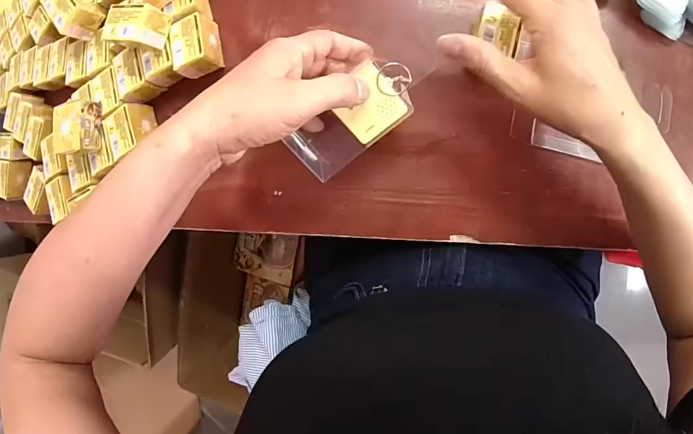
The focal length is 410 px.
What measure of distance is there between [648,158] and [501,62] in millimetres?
112

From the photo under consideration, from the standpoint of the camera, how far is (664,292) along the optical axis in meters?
0.25

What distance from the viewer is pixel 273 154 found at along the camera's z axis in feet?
1.27

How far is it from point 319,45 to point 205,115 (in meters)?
0.10

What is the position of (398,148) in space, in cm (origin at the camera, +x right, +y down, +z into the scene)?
(4.5, -6.1, 35.8)

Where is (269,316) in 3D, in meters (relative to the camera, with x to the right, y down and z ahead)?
(-0.109, 0.137, 0.555)

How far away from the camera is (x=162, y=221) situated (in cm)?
26.2

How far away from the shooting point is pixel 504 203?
34.3cm

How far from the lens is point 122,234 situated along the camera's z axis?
23.1 cm

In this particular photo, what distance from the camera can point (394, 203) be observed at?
1.191 ft

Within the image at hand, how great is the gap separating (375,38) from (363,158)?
11.2 centimetres

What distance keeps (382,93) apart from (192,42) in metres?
0.19

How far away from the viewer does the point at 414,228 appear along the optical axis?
360mm

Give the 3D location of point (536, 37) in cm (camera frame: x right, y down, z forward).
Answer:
(10.8, -10.8, 20.5)

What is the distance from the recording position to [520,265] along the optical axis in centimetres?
36.7

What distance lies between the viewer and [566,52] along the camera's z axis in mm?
198

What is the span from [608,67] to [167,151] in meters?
0.27
